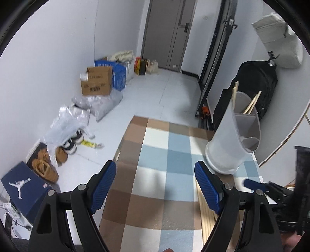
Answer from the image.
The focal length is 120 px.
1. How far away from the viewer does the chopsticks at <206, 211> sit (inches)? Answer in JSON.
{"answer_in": 7}
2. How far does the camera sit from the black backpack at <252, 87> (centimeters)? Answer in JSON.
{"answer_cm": 34}
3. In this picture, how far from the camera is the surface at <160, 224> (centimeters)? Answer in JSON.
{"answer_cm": 17}
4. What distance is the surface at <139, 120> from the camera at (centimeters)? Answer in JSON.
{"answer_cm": 35}
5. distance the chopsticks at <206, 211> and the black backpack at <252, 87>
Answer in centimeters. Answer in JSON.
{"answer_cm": 47}
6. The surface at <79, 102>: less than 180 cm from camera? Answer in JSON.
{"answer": true}
